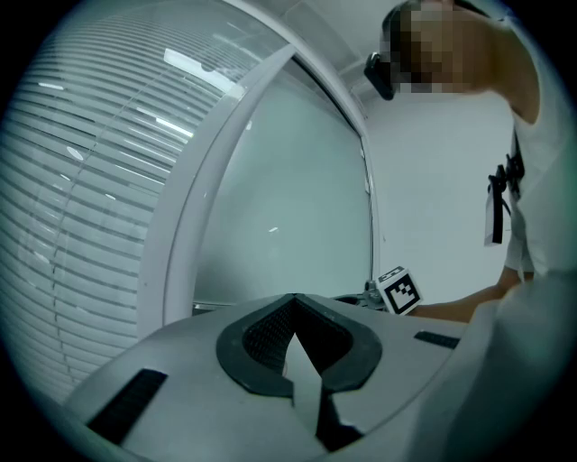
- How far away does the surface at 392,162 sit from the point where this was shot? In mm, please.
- 1049mm, roughly.
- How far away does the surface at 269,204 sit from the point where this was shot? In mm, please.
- 410mm, roughly.
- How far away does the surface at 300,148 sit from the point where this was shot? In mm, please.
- 536mm, roughly.
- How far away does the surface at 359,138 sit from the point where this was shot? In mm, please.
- 1081mm, roughly.
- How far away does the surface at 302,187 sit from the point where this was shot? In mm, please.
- 512mm, roughly.
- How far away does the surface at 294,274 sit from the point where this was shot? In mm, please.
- 438mm, roughly.
